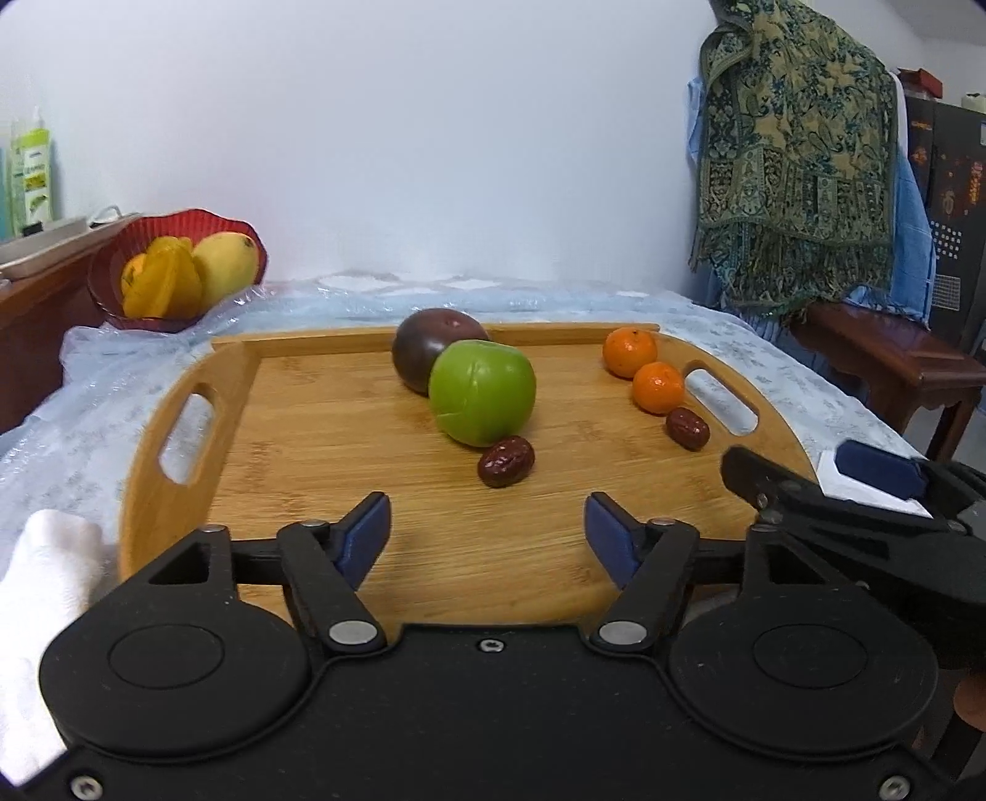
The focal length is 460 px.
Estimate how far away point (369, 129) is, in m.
0.578
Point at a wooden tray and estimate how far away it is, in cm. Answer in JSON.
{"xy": [316, 424], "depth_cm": 26.2}
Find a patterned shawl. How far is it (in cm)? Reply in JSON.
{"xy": [799, 132], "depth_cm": 59.9}
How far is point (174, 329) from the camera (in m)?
0.360
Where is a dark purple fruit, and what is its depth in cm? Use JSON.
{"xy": [426, 332], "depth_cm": 28.3}
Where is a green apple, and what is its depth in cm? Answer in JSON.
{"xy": [480, 385], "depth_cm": 22.8}
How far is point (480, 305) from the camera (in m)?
0.486
